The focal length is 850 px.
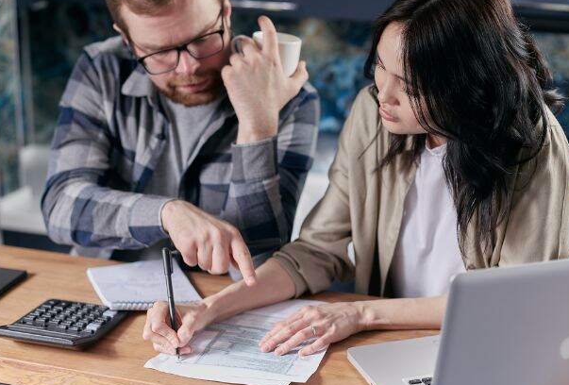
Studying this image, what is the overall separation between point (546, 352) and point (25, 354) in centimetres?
76

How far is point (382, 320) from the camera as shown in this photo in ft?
4.63

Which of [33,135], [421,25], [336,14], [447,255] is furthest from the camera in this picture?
[33,135]

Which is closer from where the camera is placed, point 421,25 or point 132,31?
point 421,25

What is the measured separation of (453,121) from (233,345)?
1.68ft

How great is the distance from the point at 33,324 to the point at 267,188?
57cm

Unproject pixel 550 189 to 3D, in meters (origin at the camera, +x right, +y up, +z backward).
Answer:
(0.45, 0.01, -1.44)

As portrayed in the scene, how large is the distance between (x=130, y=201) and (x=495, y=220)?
2.30 ft

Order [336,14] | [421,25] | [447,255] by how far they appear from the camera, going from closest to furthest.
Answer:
1. [421,25]
2. [447,255]
3. [336,14]

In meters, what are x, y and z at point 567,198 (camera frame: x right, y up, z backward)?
(0.49, -0.01, -1.47)

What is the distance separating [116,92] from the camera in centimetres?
186

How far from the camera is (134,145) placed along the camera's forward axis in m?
1.87

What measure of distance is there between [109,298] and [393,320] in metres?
0.48

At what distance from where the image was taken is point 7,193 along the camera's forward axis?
111 inches

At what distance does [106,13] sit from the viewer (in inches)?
119

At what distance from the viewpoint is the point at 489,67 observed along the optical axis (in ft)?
4.48

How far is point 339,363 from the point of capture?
1.30 meters

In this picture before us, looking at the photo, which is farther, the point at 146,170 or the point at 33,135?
the point at 33,135

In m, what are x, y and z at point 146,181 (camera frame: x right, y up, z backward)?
(-0.30, 0.02, -1.85)

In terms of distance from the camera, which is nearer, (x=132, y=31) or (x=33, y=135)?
(x=132, y=31)

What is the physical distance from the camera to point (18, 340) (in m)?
1.32

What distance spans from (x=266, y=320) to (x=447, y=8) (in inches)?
23.4

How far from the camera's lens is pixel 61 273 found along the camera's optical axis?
5.20 ft
